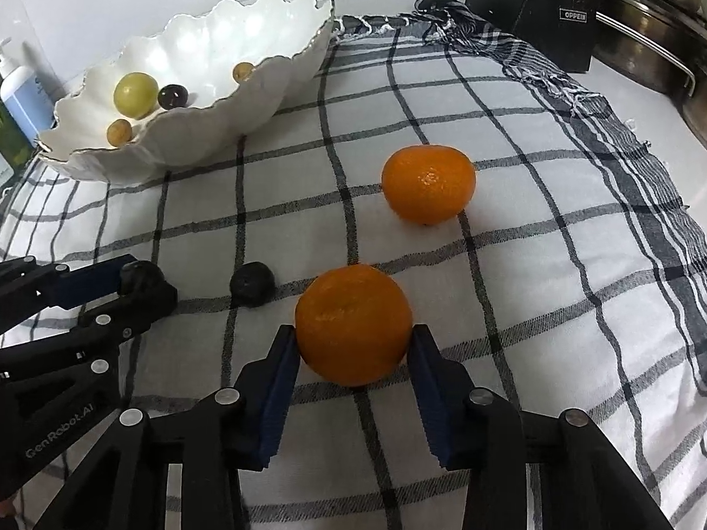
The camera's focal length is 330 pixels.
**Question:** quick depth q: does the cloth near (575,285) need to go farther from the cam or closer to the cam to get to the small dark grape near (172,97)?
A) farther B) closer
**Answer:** A)

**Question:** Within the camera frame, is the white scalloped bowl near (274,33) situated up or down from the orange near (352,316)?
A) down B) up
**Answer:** B)

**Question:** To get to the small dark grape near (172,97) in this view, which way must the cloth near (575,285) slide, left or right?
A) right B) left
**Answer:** B)

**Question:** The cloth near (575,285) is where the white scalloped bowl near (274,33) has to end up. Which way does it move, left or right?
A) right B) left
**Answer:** A)

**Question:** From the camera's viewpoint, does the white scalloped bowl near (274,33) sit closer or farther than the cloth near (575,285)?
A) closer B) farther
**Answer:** B)

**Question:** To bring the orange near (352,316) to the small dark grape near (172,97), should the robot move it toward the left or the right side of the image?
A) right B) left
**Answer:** B)

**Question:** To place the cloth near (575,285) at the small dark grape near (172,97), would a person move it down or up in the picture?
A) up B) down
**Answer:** A)

